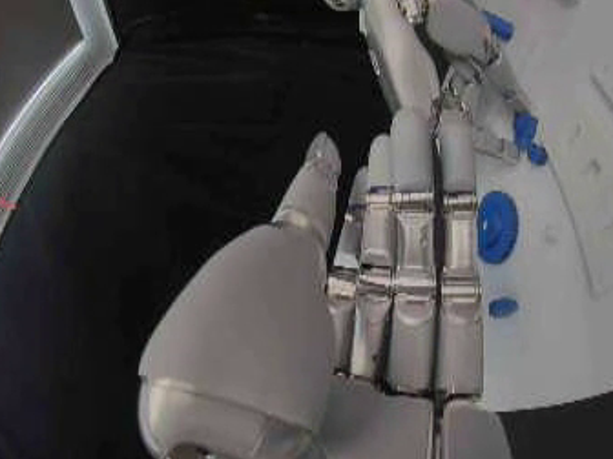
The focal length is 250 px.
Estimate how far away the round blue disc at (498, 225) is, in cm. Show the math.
Physical span: about 6.0 cm
Edges: (498, 192), (498, 263)
Apparent span = 263 - 192 = 71 px
Distance from the camera = focal length * physical span / apparent span = 250 * 6.0 / 71 = 21.1 cm
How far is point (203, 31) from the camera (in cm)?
133.6
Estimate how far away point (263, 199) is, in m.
0.84
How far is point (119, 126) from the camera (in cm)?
105.8
